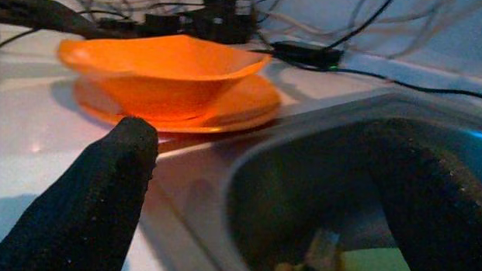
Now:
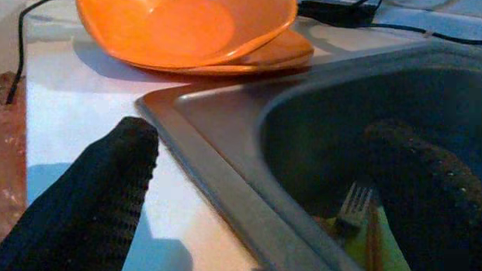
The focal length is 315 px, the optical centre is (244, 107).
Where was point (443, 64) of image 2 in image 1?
[402, 113]
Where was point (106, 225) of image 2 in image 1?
on the gripper
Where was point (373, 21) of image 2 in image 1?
[341, 65]
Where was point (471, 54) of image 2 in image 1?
[426, 103]
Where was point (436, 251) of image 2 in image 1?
on the gripper
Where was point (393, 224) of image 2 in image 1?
on the gripper
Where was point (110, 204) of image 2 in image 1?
on the gripper
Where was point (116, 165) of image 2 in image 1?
on the gripper
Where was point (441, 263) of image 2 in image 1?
on the gripper
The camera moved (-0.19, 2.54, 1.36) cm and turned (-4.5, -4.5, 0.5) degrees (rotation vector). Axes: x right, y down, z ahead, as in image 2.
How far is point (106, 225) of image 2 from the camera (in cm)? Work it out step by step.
In image 1: it moves with the camera, so can't triangulate
Depth ≈ 6.7 cm
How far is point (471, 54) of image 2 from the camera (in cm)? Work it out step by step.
In image 1: (426, 103)
Lens distortion: small
With the camera's turn undone = (426, 103) rotated by (4.5, 4.5, -0.5) degrees = (461, 76)
Disparity in y = 76 - 54 = 22 px
Pixels from centre = 76 - 107 = -31 px
Depth = (focal length × move down - pixels from centre × move ahead) / disparity = (315 × 2.54 - (-31) × 1.36) / 22 = (800.1 - (-42.16)) / 22 = 842.26 / 22 = 38.3 cm
